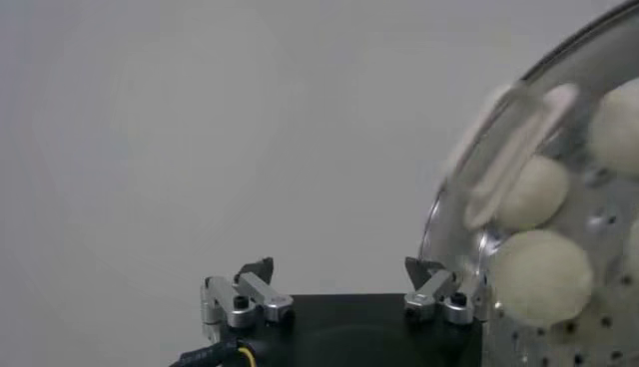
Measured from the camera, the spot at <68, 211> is 56.3 cm away.
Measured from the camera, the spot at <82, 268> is 57.3 cm away.
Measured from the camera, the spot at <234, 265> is 57.3 cm away.
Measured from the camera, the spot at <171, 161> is 55.4 cm away.
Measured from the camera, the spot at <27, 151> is 55.5 cm away.
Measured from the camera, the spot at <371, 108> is 54.8 cm away.
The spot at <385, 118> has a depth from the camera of 55.0 cm.
